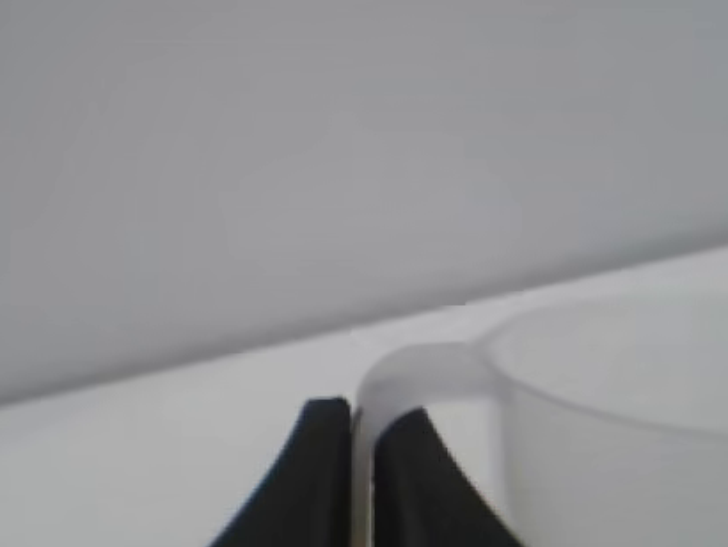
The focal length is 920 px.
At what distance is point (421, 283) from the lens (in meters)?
0.397

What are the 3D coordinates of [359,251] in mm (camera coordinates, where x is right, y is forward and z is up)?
(-2, 386, 9)

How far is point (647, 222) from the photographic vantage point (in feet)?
1.299

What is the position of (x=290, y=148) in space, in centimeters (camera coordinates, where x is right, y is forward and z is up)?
(-3.0, 37.0, 5.1)

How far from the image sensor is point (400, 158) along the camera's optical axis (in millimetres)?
373

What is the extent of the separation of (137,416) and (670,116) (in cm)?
25.2

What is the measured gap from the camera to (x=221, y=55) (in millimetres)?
355

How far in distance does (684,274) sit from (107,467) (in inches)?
9.86

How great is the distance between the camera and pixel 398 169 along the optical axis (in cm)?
37.4

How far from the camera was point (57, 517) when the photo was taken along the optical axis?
1.106 feet

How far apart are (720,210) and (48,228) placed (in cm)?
28.2

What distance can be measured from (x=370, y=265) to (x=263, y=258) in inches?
1.78

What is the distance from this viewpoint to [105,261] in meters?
0.379

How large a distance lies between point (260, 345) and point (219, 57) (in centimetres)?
12.8

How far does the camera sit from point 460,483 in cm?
9.7

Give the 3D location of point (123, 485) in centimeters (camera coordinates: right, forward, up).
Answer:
(-9.0, 34.5, -7.9)

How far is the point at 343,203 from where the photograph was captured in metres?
0.377

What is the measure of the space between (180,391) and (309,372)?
0.184 ft
